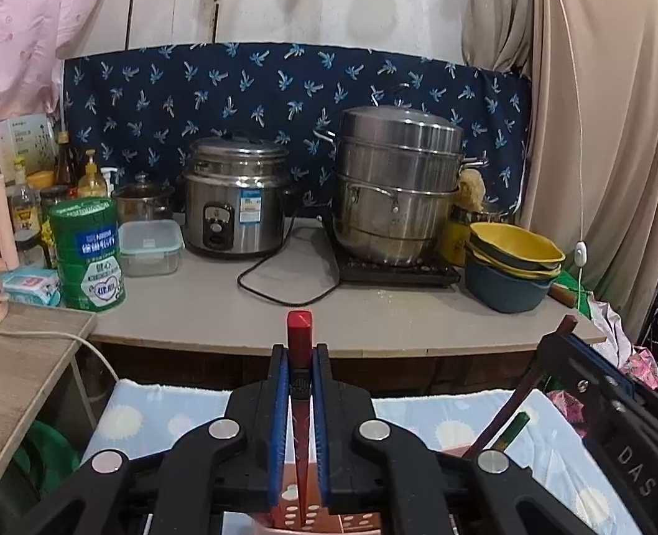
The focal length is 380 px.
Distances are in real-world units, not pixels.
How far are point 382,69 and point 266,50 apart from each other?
1.084 ft

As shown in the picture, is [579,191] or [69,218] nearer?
[69,218]

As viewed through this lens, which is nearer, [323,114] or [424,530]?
[424,530]

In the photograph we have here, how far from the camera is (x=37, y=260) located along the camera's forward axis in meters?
0.634

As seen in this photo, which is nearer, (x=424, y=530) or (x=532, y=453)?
(x=424, y=530)

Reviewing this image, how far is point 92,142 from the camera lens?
0.962 m

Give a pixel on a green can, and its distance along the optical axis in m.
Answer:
(88, 256), 0.542 m

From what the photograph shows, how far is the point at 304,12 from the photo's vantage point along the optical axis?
38.48 inches

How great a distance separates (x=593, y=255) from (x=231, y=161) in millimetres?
1239

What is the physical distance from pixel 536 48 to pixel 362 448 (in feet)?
4.079

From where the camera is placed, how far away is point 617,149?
0.953 metres

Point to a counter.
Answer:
(249, 312)

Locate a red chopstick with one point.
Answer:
(299, 343)

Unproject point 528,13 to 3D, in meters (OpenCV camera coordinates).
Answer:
(0.647, -0.779, 0.880)

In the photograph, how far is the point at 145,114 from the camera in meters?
0.954

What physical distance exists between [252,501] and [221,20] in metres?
1.227

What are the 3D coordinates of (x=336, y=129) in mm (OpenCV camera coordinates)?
(24, -390, 1034)

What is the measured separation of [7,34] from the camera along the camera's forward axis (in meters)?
0.529

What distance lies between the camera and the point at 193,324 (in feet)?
2.016

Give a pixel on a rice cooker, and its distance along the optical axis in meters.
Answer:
[237,206], 0.796 meters

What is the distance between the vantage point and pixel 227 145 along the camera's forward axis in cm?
78.3
